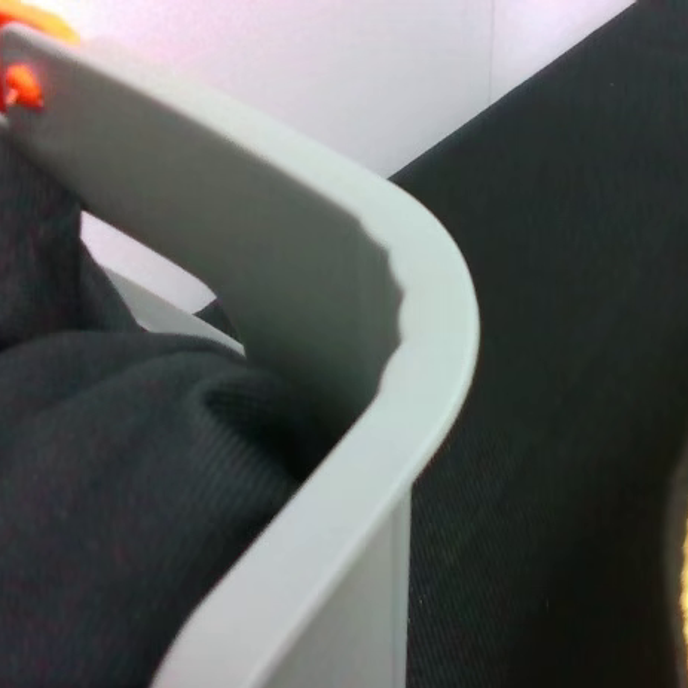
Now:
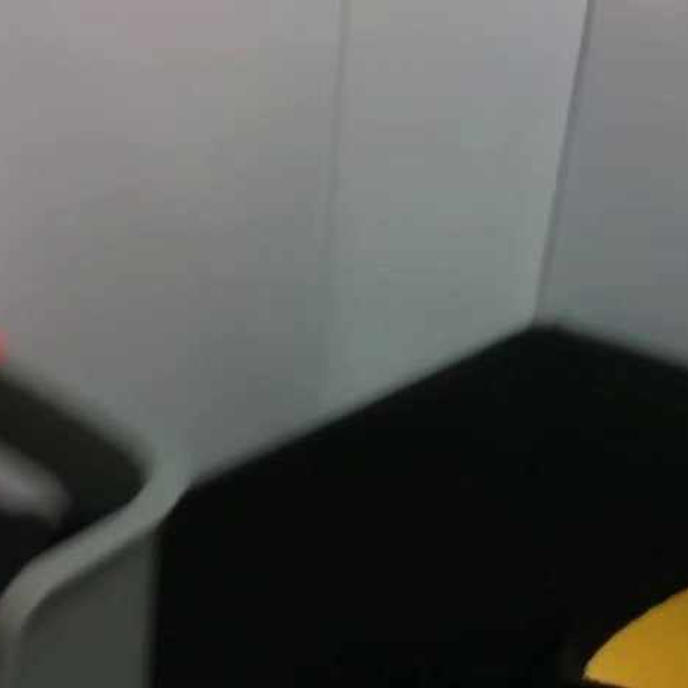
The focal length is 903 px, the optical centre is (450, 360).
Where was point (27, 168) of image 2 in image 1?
out of view
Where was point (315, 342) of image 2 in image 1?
[470, 20]
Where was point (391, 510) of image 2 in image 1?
[596, 240]
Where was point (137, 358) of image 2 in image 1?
[252, 70]
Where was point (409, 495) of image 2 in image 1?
[615, 218]
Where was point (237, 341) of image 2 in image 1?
[373, 29]
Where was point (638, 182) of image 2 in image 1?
out of view
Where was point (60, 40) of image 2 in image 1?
out of view
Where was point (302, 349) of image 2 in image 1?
[454, 32]
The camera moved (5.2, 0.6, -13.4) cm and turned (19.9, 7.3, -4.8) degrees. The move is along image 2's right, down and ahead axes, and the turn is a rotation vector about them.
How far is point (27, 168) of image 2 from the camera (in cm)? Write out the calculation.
Same point in image 1: out of view, so can't triangulate
Depth by eye ≈ 45.0 cm
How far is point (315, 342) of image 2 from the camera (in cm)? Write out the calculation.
Same point in image 1: (470, 20)
Lens distortion: small
Without the rotation = (470, 20) rotated by (-19.9, -7.3, 4.8) degrees = (370, 346)
Parallax in x = 370 - 315 = 55 px
Pixels from centre = 370 - 450 = -80 px
Depth = (focal length * move right - pixels from centre * move ahead) / parallax = (903 * 5.2 - (-80) * (-13.4)) / 55 = (4695.6 - 1072) / 55 = 3623.6 / 55 = 65.9 cm
